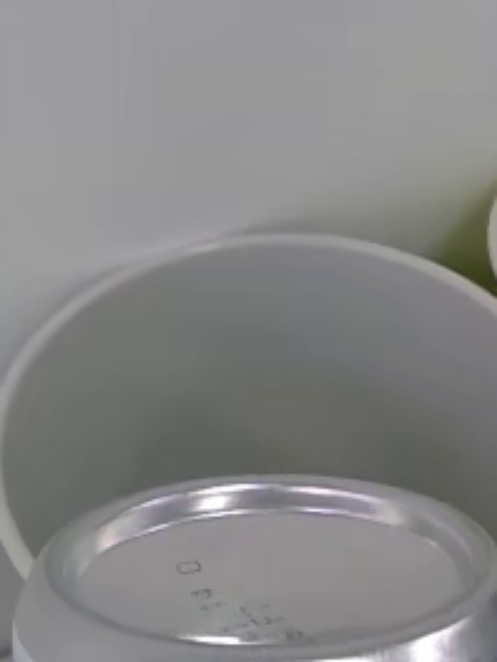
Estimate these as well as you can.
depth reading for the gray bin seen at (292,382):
17.7in
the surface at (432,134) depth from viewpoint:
16.7in
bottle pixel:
no bottle in view
